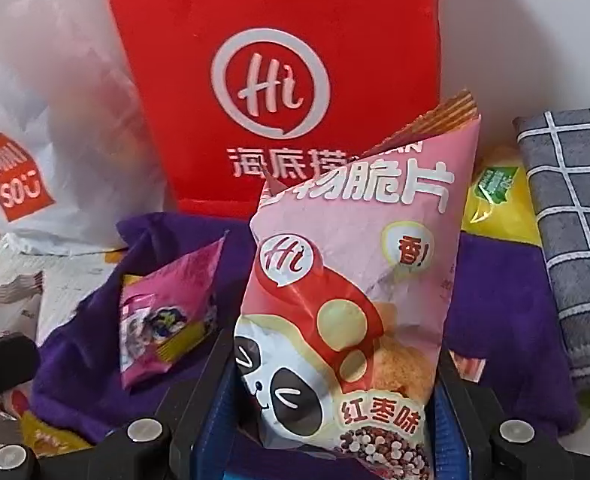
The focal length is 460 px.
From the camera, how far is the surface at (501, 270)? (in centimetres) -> 31.0 cm.
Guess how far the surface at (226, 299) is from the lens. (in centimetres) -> 36.8 cm.
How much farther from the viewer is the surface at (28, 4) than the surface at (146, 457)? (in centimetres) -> 23.1 cm.
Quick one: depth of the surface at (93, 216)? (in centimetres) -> 40.1 cm.
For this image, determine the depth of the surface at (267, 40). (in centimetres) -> 27.8 cm.
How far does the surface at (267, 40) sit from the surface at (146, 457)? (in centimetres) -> 26.5 cm.
